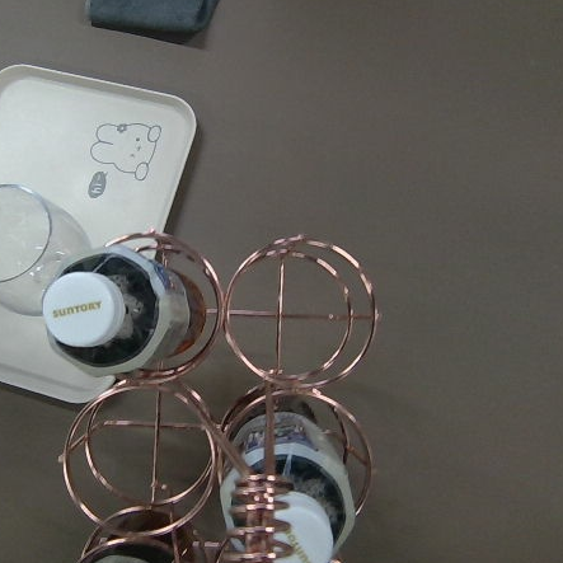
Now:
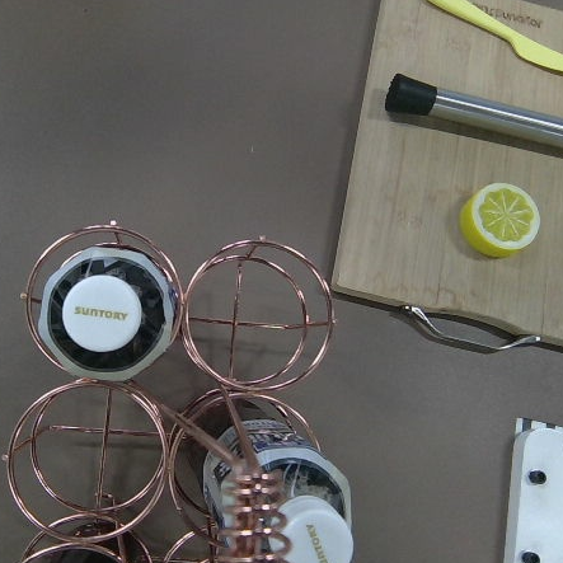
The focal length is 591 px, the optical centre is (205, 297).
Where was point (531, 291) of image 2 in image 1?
out of view
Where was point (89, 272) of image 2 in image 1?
moved
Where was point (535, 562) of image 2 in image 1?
out of view
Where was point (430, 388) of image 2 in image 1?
out of view
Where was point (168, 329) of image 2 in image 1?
moved
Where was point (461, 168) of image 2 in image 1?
out of view
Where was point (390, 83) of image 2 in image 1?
out of view
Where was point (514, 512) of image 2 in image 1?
out of view
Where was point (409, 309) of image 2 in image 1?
out of view
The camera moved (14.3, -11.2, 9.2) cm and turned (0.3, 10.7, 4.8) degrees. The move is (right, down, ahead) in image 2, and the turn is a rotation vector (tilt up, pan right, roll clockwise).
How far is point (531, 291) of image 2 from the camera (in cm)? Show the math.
Same point in image 1: out of view, so can't triangulate
Estimated depth ~ 48.7 cm
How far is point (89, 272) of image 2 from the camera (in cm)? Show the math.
Same point in image 1: it moved, so can't triangulate
Estimated depth ~ 25.0 cm
